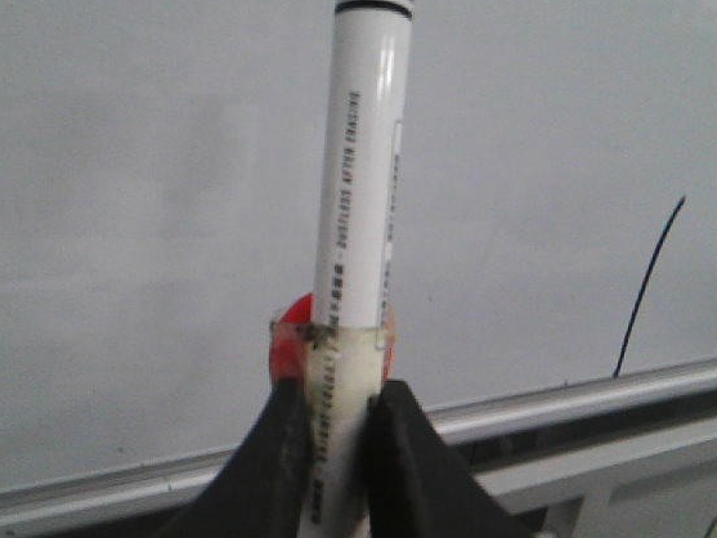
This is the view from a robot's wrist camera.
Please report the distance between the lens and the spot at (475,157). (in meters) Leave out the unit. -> 0.22
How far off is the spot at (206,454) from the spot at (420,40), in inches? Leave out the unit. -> 6
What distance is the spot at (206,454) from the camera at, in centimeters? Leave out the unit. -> 23
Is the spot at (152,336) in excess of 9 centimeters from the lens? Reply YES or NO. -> YES
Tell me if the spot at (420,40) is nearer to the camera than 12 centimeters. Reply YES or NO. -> NO
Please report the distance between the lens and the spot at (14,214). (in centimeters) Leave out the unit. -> 17
